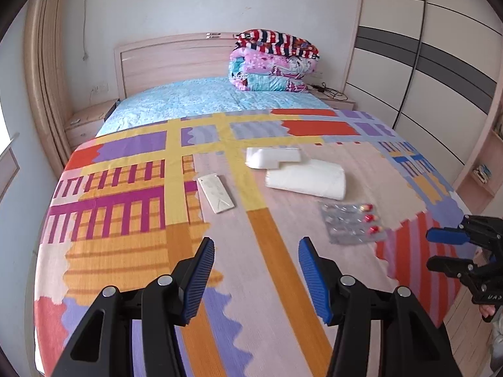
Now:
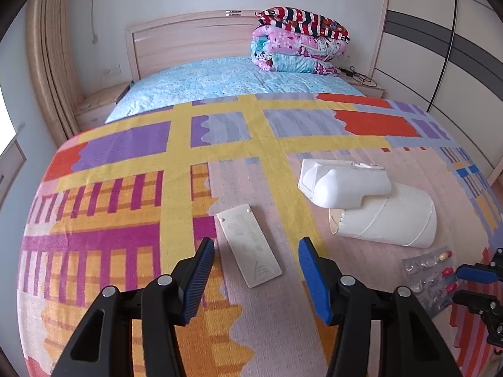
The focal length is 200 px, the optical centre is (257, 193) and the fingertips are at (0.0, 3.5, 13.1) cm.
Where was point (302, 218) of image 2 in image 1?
[247, 180]
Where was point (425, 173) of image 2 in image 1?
[353, 158]
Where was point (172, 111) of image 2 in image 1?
[167, 124]
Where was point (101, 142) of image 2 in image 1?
[115, 143]
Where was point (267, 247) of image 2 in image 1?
[226, 193]
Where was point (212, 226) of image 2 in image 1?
[195, 185]
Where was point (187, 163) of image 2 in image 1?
[180, 155]
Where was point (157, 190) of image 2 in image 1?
[161, 169]
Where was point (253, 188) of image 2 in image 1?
[219, 166]
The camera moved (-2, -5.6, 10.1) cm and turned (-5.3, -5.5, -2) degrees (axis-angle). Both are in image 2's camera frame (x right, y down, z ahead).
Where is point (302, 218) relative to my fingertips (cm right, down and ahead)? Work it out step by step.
Match in image 1: (247, 180)
Lens distortion: small
With the camera's turn undone = (247, 180) rotated by (5.3, 5.5, 2) degrees = (267, 161)
Shift in y = 161 - 218 = -57 px
Pixels from centre = 161 - 193 = -32 px
Depth = (focal length * move down - pixels from centre * move ahead) / shift = (200 * (-5.6) - (-32) * 10.1) / (-57) = (-1120 - (-323.2)) / (-57) = -796.8 / (-57) = 14.0 cm
Right of the camera ~ 3.3 cm
Down from the camera ~ 1.9 cm
Offset = (right, down, depth) - fingertips = (3.3, 1.9, 14.0) - (0.0, 3.5, 13.1) = (3.3, -1.6, 0.9) cm
Is that point where the fingertips would close? maybe
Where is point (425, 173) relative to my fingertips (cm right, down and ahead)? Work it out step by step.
Match in image 1: (353, 158)
Lens distortion: too large to triangulate
Depth ~ 19.0 cm
Right of the camera ~ 21.9 cm
Down from the camera ~ -2.5 cm
Offset = (right, down, depth) - fingertips = (21.9, -2.5, 19.0) - (0.0, 3.5, 13.1) = (21.9, -6.0, 5.9) cm
Is that point where the fingertips would close? no
